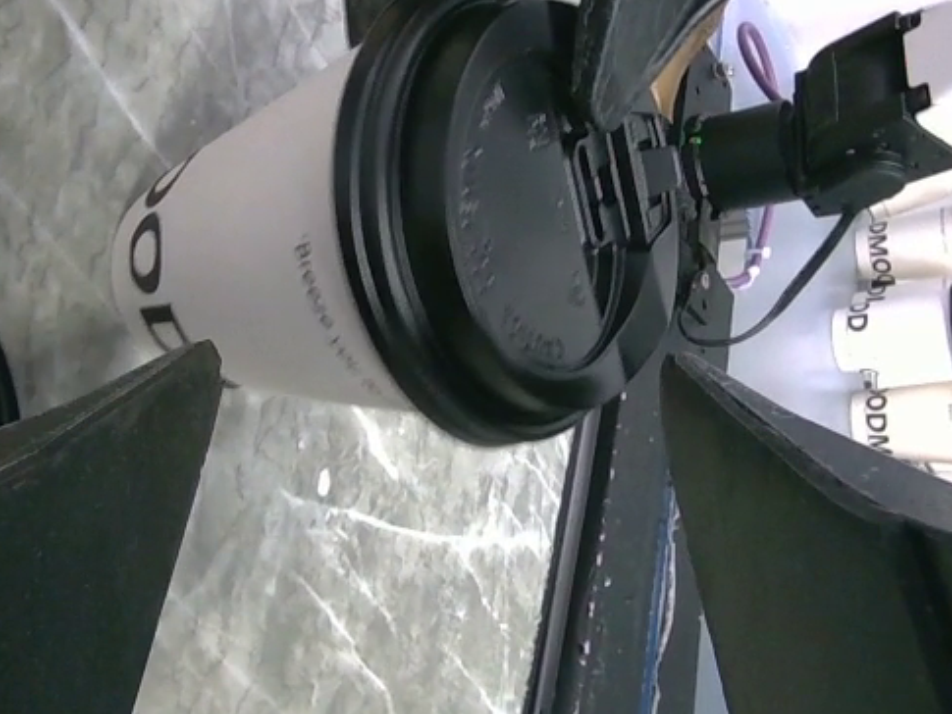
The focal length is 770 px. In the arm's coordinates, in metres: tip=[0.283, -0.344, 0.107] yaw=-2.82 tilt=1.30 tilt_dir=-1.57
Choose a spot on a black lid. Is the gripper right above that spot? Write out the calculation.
Black lid: pixel (511, 250)
Going straight down, the gripper lands at: (436, 366)
Offset right in the picture ≈ -0.011 m (as if seen from straight overhead; perspective puts the point's pixel right of the landing spot)
Offset up in the picture ≈ 0.015 m
Picture right, in the arm's axes = (cos(yaw), sin(yaw)) = (cos(-2.82), sin(-2.82)) = (-0.949, -0.316)
Picture up, in the arm's axes = (-sin(yaw), cos(yaw)) = (0.316, -0.949)
Move = offset right · picture right + offset up · picture up = -0.011 · (-0.949, -0.316) + 0.015 · (0.316, -0.949) = (0.015, -0.011) m
Goal = tip + move = (0.283, -0.344) + (0.015, -0.011) = (0.298, -0.355) m
Length of the move = √(0.015² + (-0.011)²) = 0.019 m
Lined up (within 0.02 m)? 0.019 < 0.02, so yes
